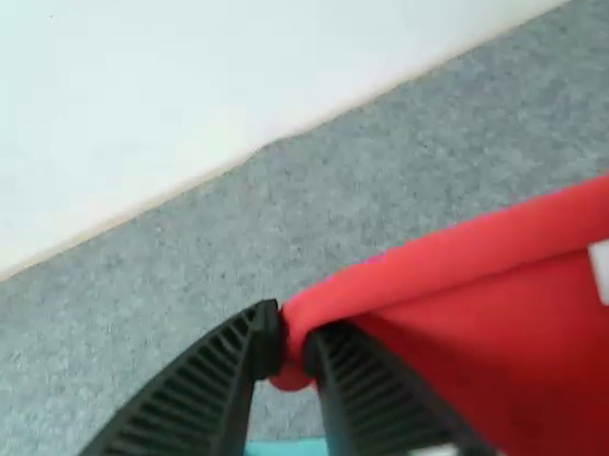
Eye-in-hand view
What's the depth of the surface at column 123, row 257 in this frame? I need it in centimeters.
Close to 47.4 cm.

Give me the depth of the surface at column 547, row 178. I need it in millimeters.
Roughly 307 mm from the viewpoint.

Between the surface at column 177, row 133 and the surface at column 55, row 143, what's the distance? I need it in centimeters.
Roughly 11.7 cm in a straight line.

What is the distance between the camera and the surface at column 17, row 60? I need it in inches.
It's about 16.9 in away.

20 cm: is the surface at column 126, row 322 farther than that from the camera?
yep

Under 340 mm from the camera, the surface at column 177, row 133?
nope

